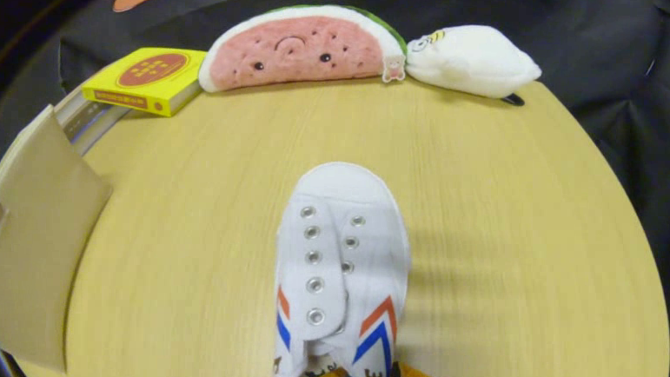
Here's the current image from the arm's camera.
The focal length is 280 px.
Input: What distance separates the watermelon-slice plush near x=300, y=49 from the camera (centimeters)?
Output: approximately 33.2cm
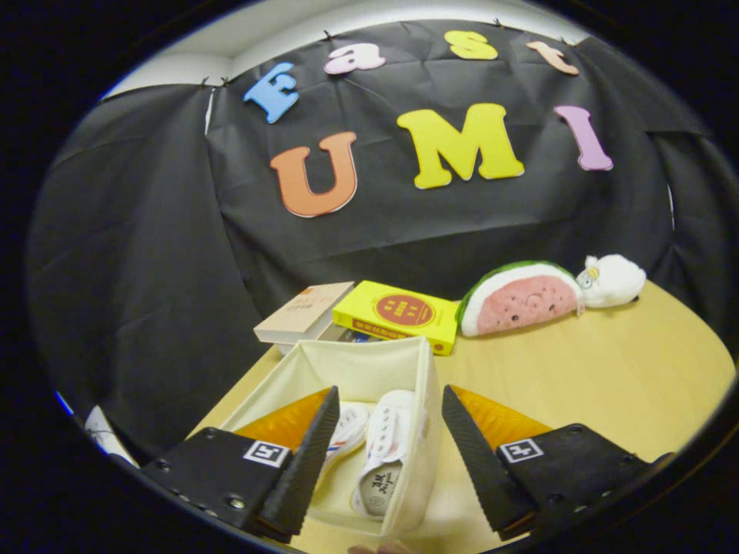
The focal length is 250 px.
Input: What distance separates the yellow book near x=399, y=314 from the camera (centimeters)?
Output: approximately 51.4cm
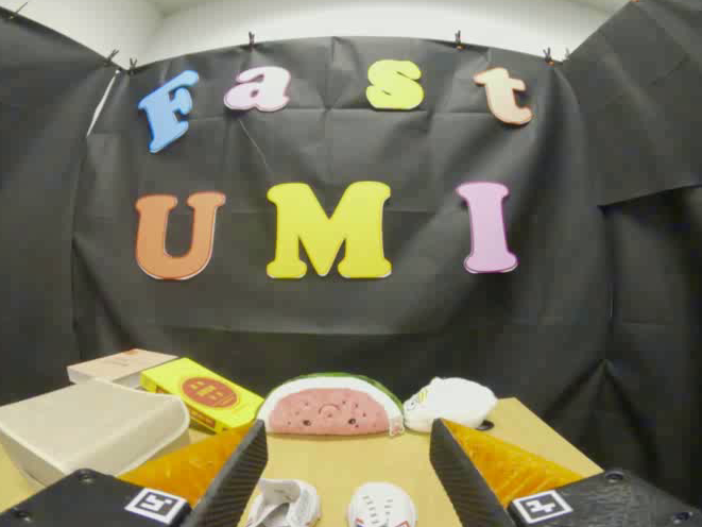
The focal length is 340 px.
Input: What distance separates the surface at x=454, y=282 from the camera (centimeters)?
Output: approximately 93.3cm
